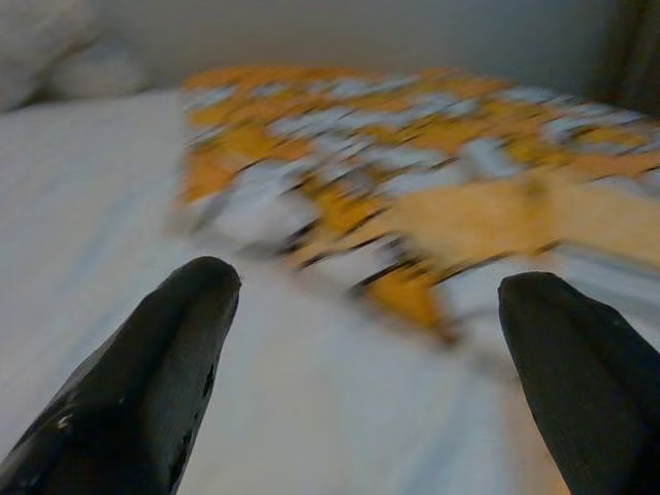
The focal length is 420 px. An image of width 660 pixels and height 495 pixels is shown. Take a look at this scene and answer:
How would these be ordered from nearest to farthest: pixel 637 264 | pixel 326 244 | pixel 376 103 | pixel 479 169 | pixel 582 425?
1. pixel 582 425
2. pixel 637 264
3. pixel 326 244
4. pixel 479 169
5. pixel 376 103

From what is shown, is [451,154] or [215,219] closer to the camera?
[215,219]

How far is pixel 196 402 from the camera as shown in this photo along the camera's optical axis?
0.081 m

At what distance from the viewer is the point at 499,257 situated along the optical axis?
325 millimetres

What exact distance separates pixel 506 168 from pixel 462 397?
14.74 inches

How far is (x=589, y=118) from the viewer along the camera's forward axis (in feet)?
2.600

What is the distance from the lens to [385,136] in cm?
67.2

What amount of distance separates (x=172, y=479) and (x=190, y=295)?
0.103 feet

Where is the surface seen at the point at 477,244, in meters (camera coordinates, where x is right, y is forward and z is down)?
(0.117, 0.348, -0.004)

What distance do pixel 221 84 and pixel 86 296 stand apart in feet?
2.521

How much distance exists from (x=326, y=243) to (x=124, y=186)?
1.063 feet

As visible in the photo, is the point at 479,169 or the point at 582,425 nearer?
the point at 582,425

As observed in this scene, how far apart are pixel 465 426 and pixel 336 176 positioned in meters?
0.339

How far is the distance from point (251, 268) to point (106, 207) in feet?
0.739

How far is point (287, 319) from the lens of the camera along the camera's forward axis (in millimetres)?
318

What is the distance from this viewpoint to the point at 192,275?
9.0 centimetres

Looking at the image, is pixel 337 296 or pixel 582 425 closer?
pixel 582 425

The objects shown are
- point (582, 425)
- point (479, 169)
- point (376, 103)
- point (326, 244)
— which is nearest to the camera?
point (582, 425)

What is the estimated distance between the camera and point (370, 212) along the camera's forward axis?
385mm

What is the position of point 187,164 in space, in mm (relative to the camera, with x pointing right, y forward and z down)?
(-196, 560, -113)

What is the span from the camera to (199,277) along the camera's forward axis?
0.292 feet

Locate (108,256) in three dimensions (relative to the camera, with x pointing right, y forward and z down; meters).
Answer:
(-0.214, 0.398, 0.006)

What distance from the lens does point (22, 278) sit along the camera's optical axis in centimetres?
36.9
